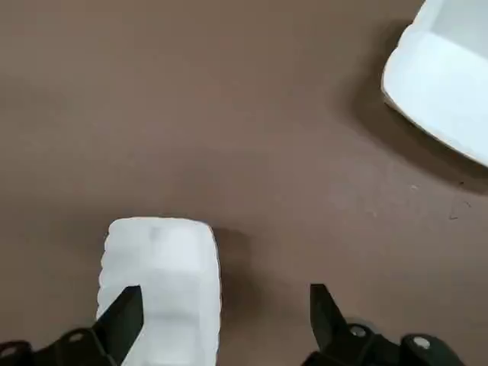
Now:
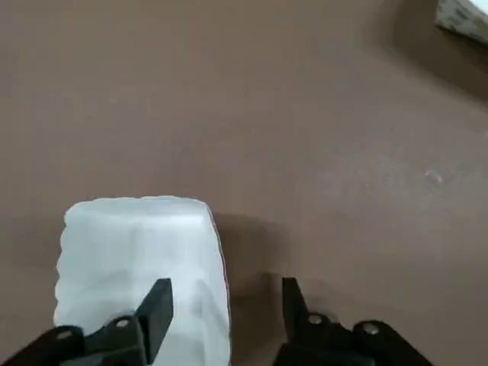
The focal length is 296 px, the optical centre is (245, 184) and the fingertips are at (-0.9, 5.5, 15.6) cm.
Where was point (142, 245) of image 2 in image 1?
[164, 249]
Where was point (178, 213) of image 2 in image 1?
[191, 231]
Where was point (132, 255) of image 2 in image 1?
[156, 256]
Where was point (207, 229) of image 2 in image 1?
[210, 242]
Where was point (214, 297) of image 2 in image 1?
[210, 290]
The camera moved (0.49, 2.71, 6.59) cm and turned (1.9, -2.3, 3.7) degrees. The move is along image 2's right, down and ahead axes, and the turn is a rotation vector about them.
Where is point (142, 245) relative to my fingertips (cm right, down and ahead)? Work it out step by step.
Same point in image 1: (164, 249)
Lens distortion: small
Without the rotation = (164, 249) rotated by (-1.9, 2.3, -3.7) degrees = (181, 263)
Disparity in x = 181 - 142 = 39 px
Pixels from centre = 181 - 245 = -64 px
Depth = (focal length * move right - pixels from centre * move ahead) / disparity = (296 * 0.49 - (-64) * 6.59) / 39 = (145.04 - (-421.76)) / 39 = 566.8 / 39 = 14.5 cm
Right of the camera = (x - centre x) * depth / focal length = (142 - 245) * 14.5 / 296 = -5.0 cm
Down from the camera = (y - centre y) * depth / focal length = (245 - 184) * 14.5 / 296 = 3.0 cm
Offset = (right, down, depth) - fingertips = (-5.0, 3.0, 14.5) - (-0.9, 5.5, 15.6) = (-4.1, -2.5, -1.1) cm
Would closing now pinch that exact spot? no
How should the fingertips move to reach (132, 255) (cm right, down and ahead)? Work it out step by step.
Same point in image 1: (156, 256)
Lens distortion: small
Without the rotation = (156, 256) rotated by (-1.9, 2.3, -3.7) degrees = (173, 271)
Disparity in x = 173 - 132 = 41 px
Pixels from centre = 173 - 245 = -72 px
Depth = (focal length * move right - pixels from centre * move ahead) / disparity = (296 * 0.49 - (-72) * 6.59) / 41 = (145.04 - (-474.48)) / 41 = 619.52 / 41 = 15.1 cm
Right of the camera = (x - centre x) * depth / focal length = (132 - 245) * 15.1 / 296 = -5.8 cm
Down from the camera = (y - centre y) * depth / focal length = (255 - 184) * 15.1 / 296 = 3.6 cm
Offset = (right, down, depth) - fingertips = (-5.8, 3.6, 15.1) - (-0.9, 5.5, 15.6) = (-4.9, -1.9, -0.5) cm
Would closing now pinch that exact spot? no
